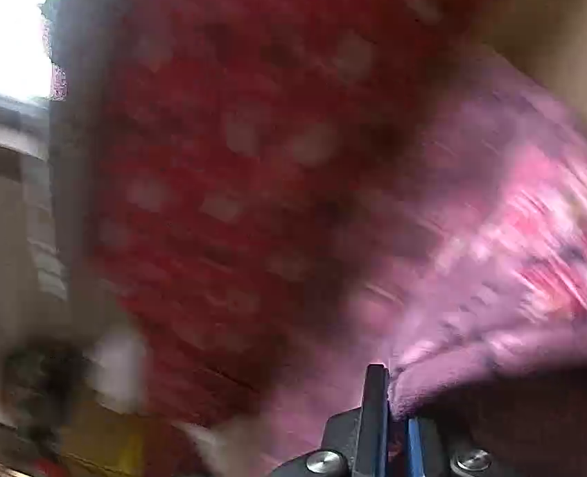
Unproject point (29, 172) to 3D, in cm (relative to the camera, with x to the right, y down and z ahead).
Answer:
(-28.7, -7.2, 38.7)

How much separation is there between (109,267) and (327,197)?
0.278 metres

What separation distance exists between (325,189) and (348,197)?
0.076 ft

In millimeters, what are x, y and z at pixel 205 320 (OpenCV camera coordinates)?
(-114, 101, 525)

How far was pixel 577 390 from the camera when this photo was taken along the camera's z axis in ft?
0.329

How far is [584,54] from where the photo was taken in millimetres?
138

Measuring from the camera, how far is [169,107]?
13.90 inches

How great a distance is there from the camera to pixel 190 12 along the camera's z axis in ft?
0.984

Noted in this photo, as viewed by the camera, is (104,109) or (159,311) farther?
(159,311)

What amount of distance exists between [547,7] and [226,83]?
248 millimetres

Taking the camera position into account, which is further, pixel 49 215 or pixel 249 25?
pixel 49 215

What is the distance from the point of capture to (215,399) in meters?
0.647

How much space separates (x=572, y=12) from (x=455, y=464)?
200 millimetres

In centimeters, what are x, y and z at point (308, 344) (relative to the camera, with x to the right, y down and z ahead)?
(1.1, 9.1, 36.1)

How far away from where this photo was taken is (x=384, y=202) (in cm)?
27.6

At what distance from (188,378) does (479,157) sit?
22.15 inches

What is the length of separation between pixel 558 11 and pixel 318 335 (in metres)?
0.287

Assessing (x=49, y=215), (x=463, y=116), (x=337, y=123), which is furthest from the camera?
(x=49, y=215)

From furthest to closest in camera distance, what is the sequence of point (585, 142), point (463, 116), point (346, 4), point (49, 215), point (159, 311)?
point (159, 311) → point (49, 215) → point (346, 4) → point (463, 116) → point (585, 142)

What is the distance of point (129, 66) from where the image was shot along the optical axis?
331mm

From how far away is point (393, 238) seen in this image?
0.252 metres

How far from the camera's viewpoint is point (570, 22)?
0.491 ft
